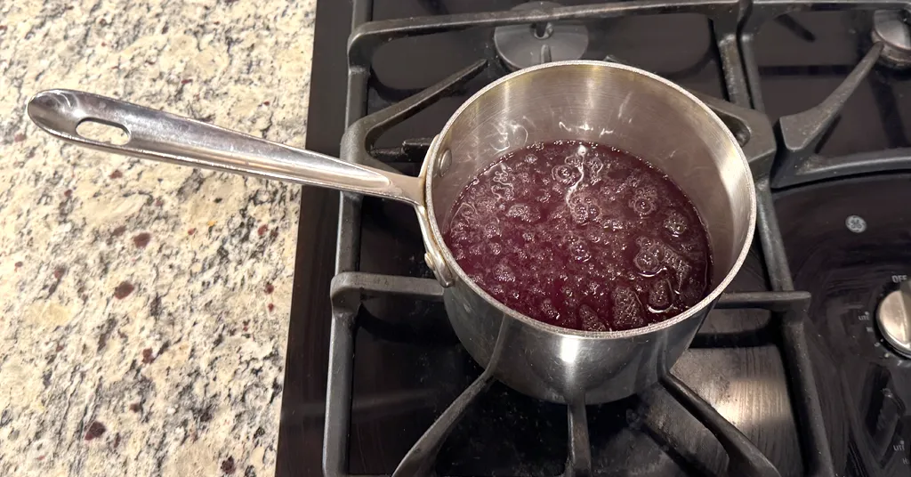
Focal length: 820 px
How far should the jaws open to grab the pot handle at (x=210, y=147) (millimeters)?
From the image, the width of the pot handle at (x=210, y=147) is estimated at 20 mm.
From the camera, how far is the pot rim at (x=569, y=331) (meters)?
Relative to the camera, the pot rim at (x=569, y=331) sits at a depth of 0.359 m.
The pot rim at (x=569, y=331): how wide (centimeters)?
The pot rim at (x=569, y=331) is approximately 15.1 cm in width.
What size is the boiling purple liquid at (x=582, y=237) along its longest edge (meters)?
The overall length of the boiling purple liquid at (x=582, y=237) works out to 0.150 m.
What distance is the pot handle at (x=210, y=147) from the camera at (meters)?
The estimated depth of the pot handle at (x=210, y=147) from the camera is 0.396 m.
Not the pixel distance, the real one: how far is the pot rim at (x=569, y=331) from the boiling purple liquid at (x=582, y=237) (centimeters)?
The Euclidean distance from the pot rim at (x=569, y=331) to the boiling purple liquid at (x=582, y=237) measures 11.8 cm.
